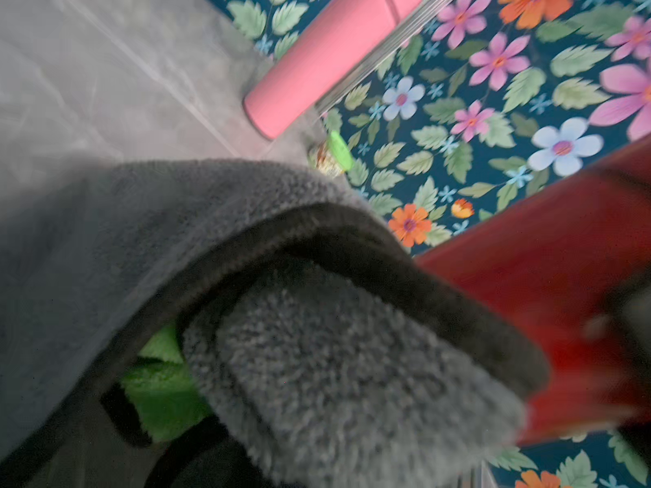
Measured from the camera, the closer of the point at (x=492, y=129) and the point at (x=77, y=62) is the point at (x=77, y=62).
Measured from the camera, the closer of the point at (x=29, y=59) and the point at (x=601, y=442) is the point at (x=29, y=59).
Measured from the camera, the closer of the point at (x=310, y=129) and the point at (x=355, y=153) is the point at (x=310, y=129).
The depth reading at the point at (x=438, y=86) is 614 millimetres.
